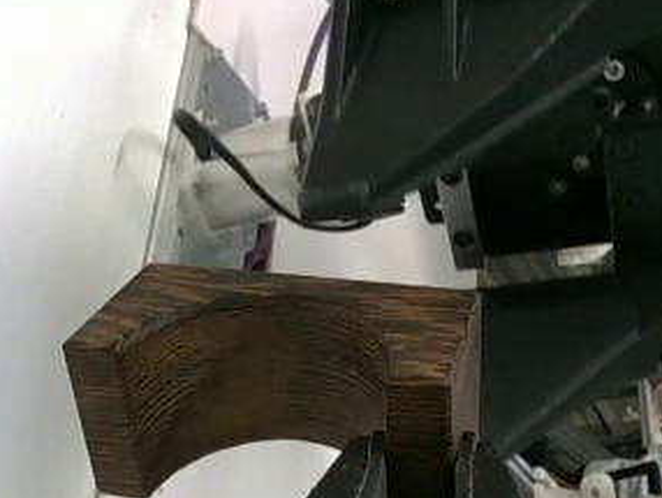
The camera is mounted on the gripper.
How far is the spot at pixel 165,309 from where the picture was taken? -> It's roughly 146 mm from the lens.
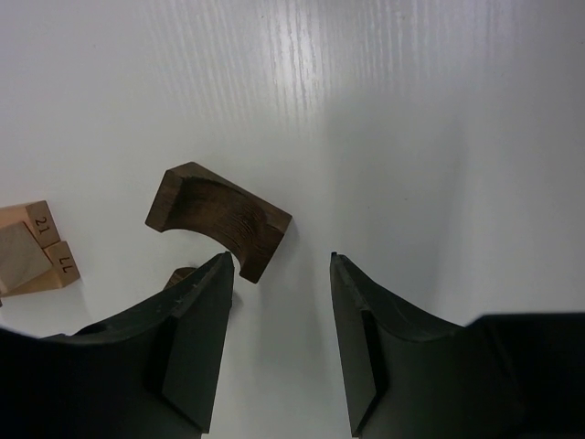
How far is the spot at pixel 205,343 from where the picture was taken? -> It's roughly 107 mm from the lens.
